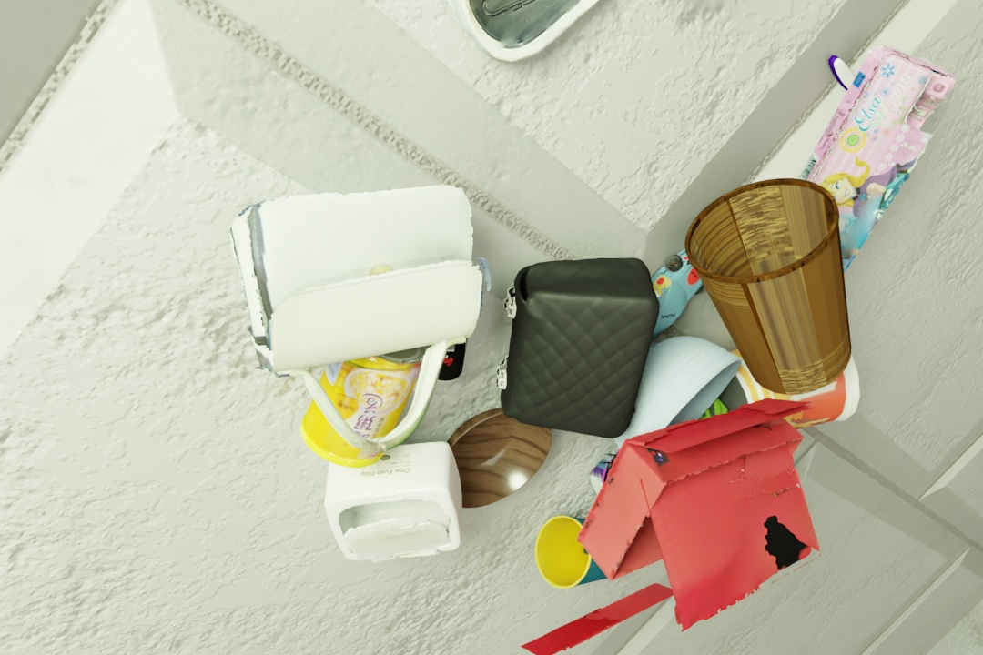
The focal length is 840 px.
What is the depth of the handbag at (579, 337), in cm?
72.5
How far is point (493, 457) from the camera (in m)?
0.765
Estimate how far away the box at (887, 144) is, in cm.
78.1
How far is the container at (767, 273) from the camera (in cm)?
76.9
